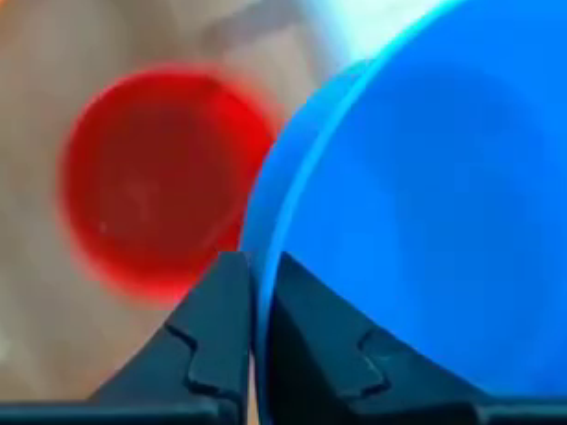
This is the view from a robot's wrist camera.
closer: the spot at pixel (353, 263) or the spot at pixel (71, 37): the spot at pixel (353, 263)
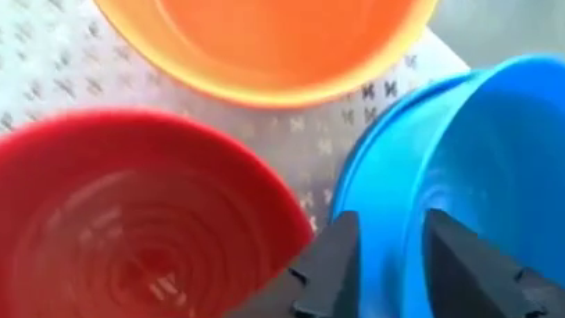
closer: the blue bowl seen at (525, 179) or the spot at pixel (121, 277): the blue bowl seen at (525, 179)
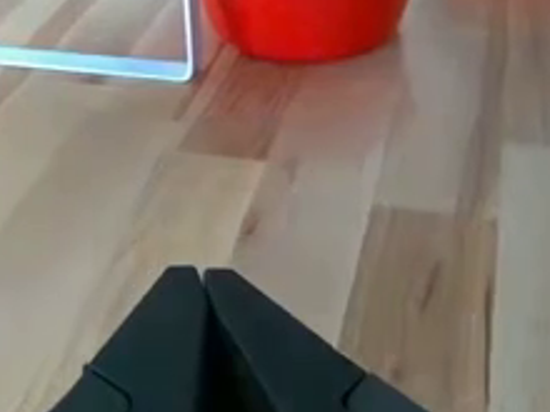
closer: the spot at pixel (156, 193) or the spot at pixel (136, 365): the spot at pixel (136, 365)
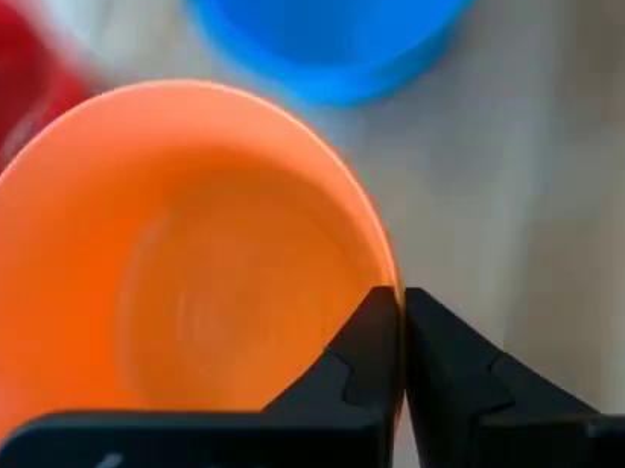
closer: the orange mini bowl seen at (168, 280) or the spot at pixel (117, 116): the spot at pixel (117, 116)
